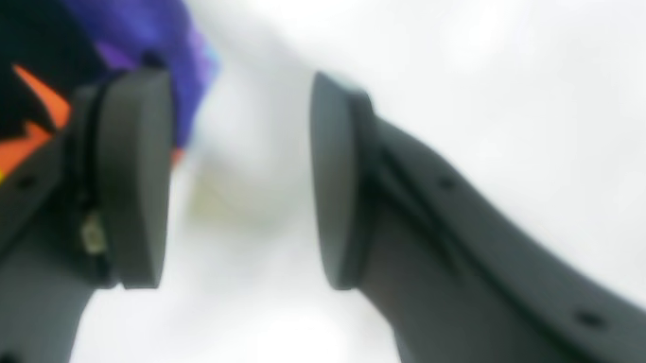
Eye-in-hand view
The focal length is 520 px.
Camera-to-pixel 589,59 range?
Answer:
About 15 centimeters
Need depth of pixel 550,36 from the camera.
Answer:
About 15 centimeters
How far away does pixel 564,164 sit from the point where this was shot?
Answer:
About 15 centimeters
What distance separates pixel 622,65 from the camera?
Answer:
About 15 centimeters
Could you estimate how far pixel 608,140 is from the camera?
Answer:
About 15 centimeters
